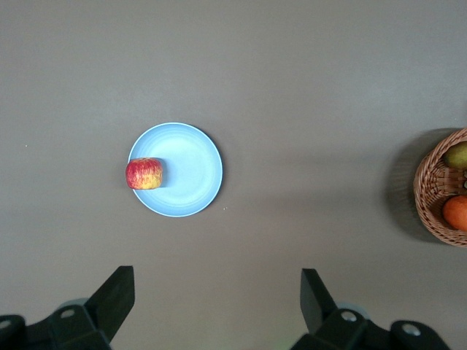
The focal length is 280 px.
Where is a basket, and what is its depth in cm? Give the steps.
Pixel: (436, 182)
Opposite edges: (440, 142), (440, 239)
Size in pixels = 239 - 142 = 97 px
Actual size ≈ 19.4 cm
Distance = focal length · actual size / size in pixels = 280 · 19.4 / 97 = 56.0 cm
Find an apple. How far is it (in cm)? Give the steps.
Pixel: (143, 171)
Opposite edges: (125, 173), (161, 173)
Size in pixels = 161 - 125 = 36 px
Actual size ≈ 6.8 cm
Distance = focal length · actual size / size in pixels = 280 · 6.8 / 36 = 52.9 cm
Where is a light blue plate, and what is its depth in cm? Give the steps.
Pixel: (187, 153)
Opposite edges: (168, 123), (184, 216)
Size in pixels = √((184 - 168)² + (216 - 123)²) = 94 px
Actual size ≈ 19.9 cm
Distance = focal length · actual size / size in pixels = 280 · 19.9 / 94 = 59.3 cm
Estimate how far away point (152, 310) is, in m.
0.676
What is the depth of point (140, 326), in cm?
68.5
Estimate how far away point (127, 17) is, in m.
0.566
